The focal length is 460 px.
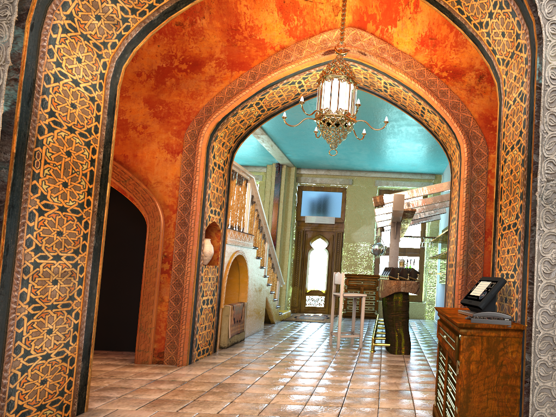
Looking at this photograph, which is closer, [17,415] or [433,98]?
[17,415]

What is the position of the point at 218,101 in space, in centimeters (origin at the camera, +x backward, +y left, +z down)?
(-695, 81, -147)

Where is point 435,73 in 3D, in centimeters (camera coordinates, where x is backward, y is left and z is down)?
(-633, -215, -191)

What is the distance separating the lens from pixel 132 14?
461 centimetres

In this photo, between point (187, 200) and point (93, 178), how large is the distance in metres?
2.29

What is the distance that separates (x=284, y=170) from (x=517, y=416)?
11.8 meters

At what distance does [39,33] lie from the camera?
3.96m

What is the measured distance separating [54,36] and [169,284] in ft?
11.6

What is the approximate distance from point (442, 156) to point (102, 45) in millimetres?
8950

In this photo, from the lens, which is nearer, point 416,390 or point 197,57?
point 416,390

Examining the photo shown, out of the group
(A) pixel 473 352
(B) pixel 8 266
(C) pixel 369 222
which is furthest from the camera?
(C) pixel 369 222

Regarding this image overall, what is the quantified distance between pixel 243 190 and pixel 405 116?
3383 mm

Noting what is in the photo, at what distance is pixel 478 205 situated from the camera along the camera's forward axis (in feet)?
19.4

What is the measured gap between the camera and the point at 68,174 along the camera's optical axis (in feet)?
14.1

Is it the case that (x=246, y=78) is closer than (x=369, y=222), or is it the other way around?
(x=246, y=78)

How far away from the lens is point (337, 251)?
46.5ft

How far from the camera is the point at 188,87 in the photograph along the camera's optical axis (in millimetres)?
7093

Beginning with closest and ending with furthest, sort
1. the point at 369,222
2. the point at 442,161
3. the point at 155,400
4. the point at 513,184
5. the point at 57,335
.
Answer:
the point at 513,184
the point at 57,335
the point at 155,400
the point at 442,161
the point at 369,222

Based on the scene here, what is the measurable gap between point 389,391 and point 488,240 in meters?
2.41

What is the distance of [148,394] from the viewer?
5.09 m

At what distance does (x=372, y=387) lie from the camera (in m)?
5.20

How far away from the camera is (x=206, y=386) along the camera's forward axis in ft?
17.7

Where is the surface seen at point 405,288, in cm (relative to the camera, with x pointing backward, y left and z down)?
(-721, -204, 129)
